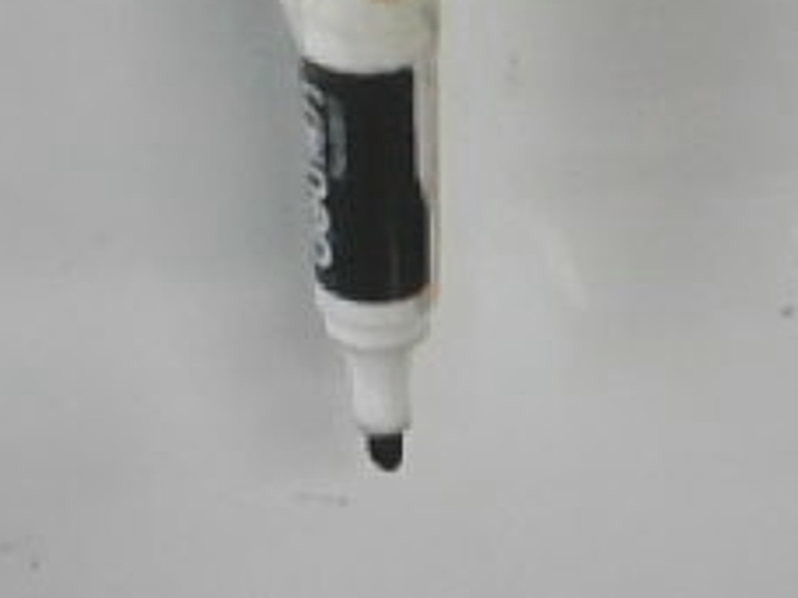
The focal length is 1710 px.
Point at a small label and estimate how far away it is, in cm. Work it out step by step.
Position in the image: (358, 117)
Edge pixels: (308, 185), (416, 178)
Apparent span = sqrt((416 - 308)**2 + (185 - 178)**2) = 108 px
True span ~ 1.2 cm
Distance = focal length * true span / apparent span = 1710 * 1.2 / 108 = 19.0 cm
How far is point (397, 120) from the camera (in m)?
0.181
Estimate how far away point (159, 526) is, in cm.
25.2
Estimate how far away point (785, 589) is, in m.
0.276
